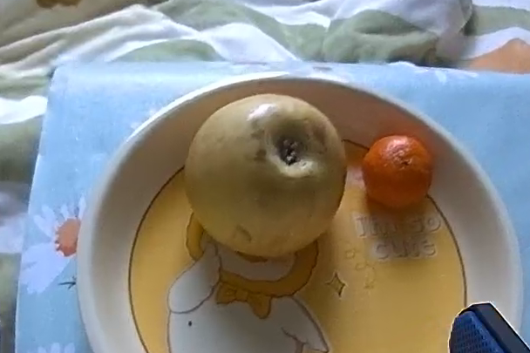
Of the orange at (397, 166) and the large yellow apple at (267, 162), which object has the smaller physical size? orange
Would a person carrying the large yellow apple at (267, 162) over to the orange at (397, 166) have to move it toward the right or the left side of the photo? right
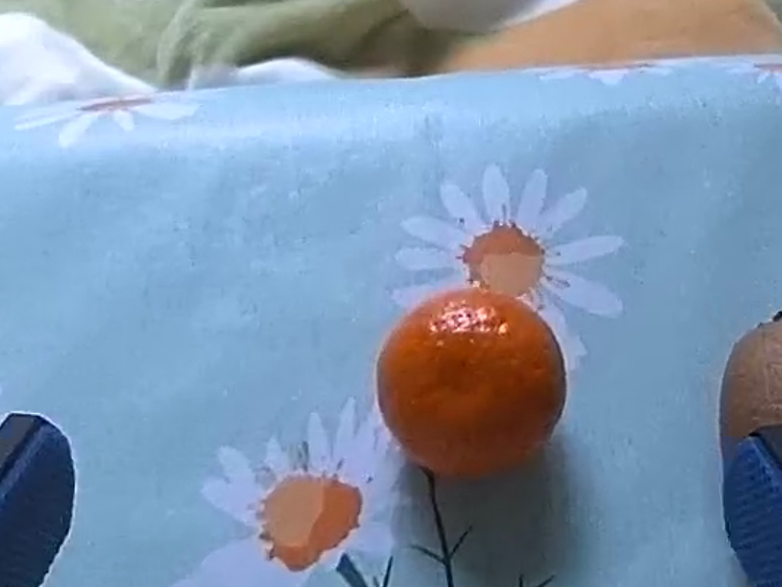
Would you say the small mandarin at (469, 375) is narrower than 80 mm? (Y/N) Y
